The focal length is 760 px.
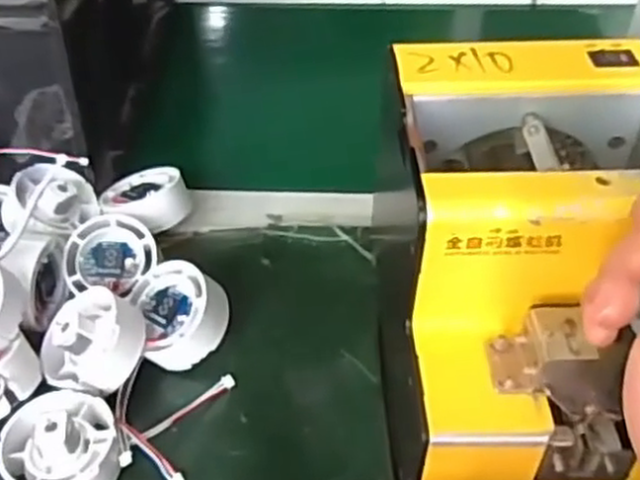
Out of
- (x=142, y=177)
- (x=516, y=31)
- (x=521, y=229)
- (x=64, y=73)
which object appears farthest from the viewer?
(x=516, y=31)

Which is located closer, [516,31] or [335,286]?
[335,286]

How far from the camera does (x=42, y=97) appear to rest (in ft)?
1.428

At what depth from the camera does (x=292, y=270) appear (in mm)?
462

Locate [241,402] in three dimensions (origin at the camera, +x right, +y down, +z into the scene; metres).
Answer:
(-0.040, 0.083, 0.387)

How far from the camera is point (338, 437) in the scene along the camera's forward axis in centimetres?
37.9

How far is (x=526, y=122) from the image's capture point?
355 millimetres

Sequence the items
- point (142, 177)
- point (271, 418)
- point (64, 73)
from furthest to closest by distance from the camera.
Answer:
point (142, 177) → point (64, 73) → point (271, 418)

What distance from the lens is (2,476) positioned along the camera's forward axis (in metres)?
0.344

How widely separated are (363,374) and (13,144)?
253mm

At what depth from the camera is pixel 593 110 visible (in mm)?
357

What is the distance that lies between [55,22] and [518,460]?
1.034 feet

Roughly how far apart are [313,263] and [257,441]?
5.06 inches

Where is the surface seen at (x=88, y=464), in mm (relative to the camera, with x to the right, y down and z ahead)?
(-107, 103, 346)

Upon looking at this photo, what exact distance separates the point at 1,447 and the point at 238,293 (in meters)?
0.154

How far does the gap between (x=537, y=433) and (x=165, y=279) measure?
0.211 meters

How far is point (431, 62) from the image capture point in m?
0.357

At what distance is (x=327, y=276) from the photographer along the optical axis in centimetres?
45.8

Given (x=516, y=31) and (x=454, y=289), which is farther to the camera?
(x=516, y=31)

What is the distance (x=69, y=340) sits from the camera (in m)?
0.375

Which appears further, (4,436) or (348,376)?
(348,376)

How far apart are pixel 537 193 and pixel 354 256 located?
186 millimetres

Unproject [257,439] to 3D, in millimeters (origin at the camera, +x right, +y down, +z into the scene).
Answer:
(-31, 97, 373)
